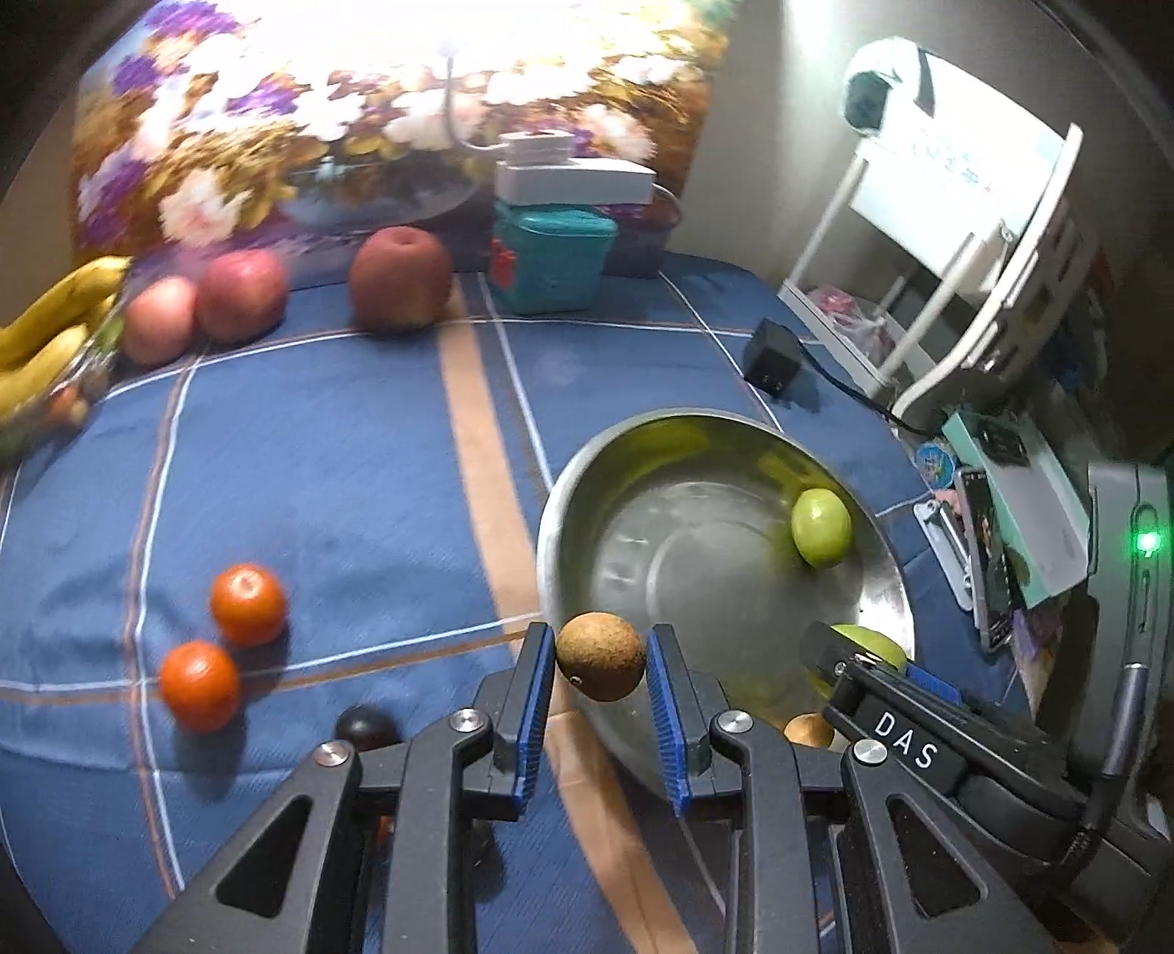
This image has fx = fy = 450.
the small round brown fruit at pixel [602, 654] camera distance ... 114 mm
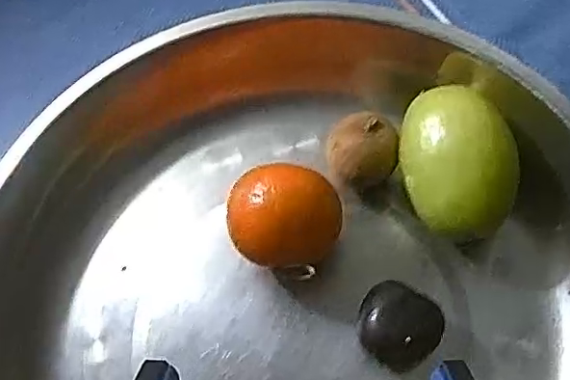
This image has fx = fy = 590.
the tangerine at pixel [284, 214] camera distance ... 177 mm
